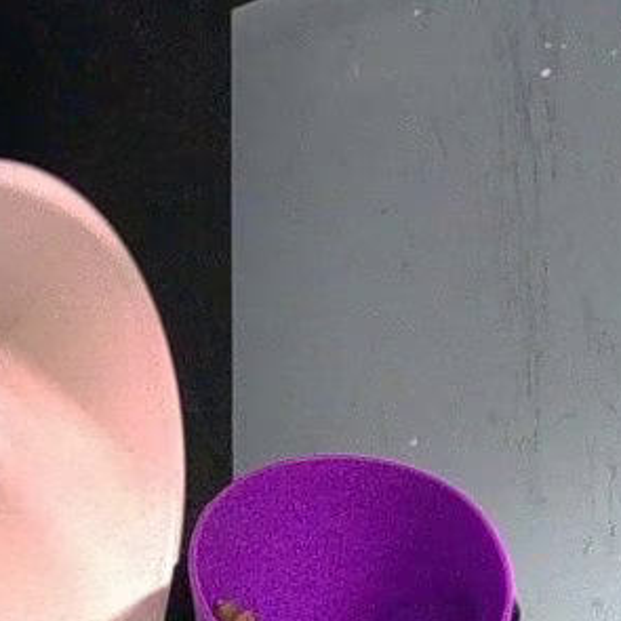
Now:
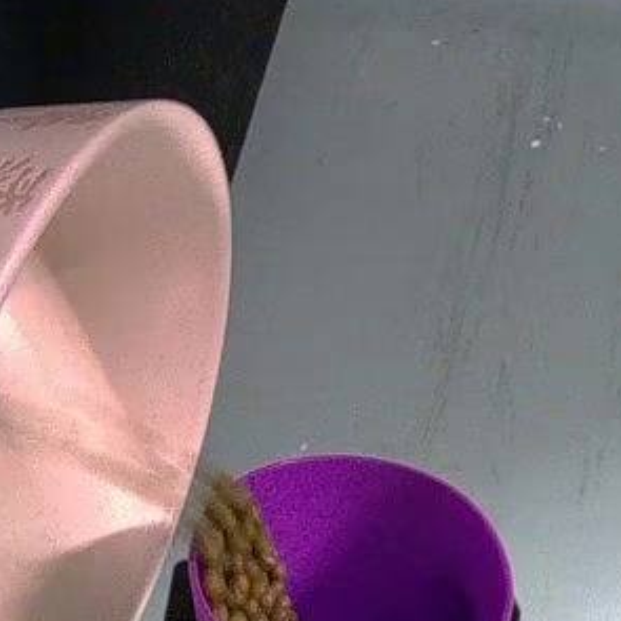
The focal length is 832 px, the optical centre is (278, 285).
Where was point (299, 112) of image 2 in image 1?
[309, 125]
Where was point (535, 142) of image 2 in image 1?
[545, 71]
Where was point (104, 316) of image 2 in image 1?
[51, 371]
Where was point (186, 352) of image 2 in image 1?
[134, 380]
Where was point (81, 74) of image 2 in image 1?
hidden
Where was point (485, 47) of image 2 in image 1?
out of view
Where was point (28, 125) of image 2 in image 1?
out of view
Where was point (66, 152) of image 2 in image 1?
out of view
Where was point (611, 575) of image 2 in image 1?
out of view
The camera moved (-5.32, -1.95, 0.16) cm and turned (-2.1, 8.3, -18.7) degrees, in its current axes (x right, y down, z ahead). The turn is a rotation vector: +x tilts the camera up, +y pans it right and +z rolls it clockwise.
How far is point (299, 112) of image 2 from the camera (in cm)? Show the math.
Same point in image 1: (309, 125)
Lens distortion: small
Corrected for the turn = (309, 125) rotated by (2.1, -8.3, 18.7) degrees = (245, 93)
Disparity in x = 245 - 299 = -54 px
Pixels from centre = 245 - 278 = -33 px
Depth = (focal length * move right - pixels from centre * move ahead) / disparity = (832 * (-5.32) - (-33) * 0.16) / (-54) = (-4426.24 - (-5.28)) / (-54) = -4420.96 / (-54) = 81.9 cm
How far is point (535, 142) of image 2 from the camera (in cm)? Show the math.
Same point in image 1: (545, 71)
Lens distortion: small
Corrected for the turn = (545, 71) rotated by (2.1, -8.3, 18.7) degrees = (477, 123)
Disparity in x = 477 - 535 = -58 px
Pixels from centre = 477 - 278 = 199 px
Depth = (focal length * move right - pixels from centre * move ahead) / disparity = (832 * (-5.32) - 199 * 0.16) / (-58) = (-4426.24 - 31.84) / (-58) = -4458.08 / (-58) = 76.9 cm
